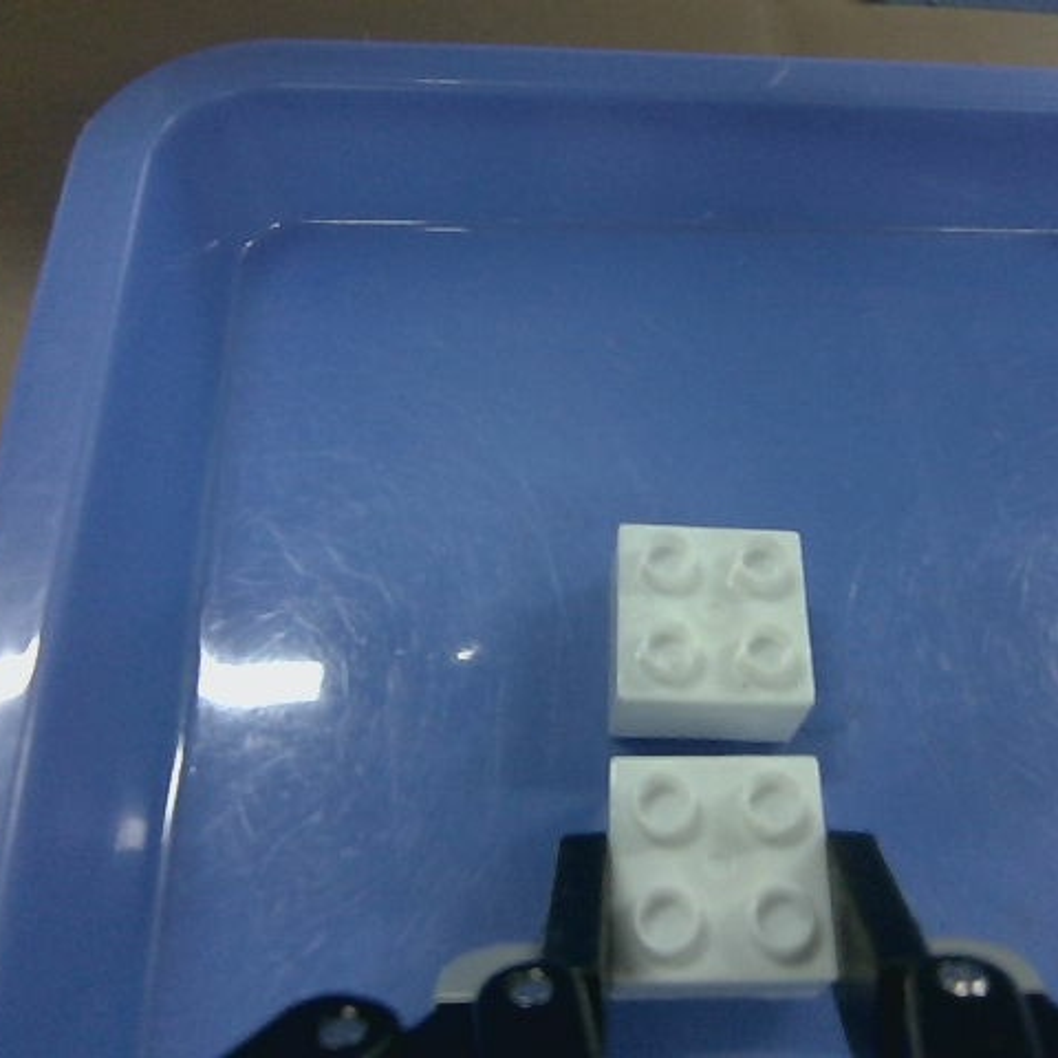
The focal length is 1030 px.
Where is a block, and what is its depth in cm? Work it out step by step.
Pixel: (713, 660)
Edge pixels: (711, 737), (717, 530)
Span in the image = sqrt((717 - 711)^2 + (737 - 530)^2) = 207 px
Physical span ≈ 3.5 cm
Distance from the camera = focal length * physical span / span in the image = 1030 * 3.5 / 207 = 17.4 cm
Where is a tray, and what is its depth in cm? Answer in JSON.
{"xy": [400, 320], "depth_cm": 21.9}
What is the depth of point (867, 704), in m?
0.186
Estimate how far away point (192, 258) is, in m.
0.210
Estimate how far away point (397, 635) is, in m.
0.183
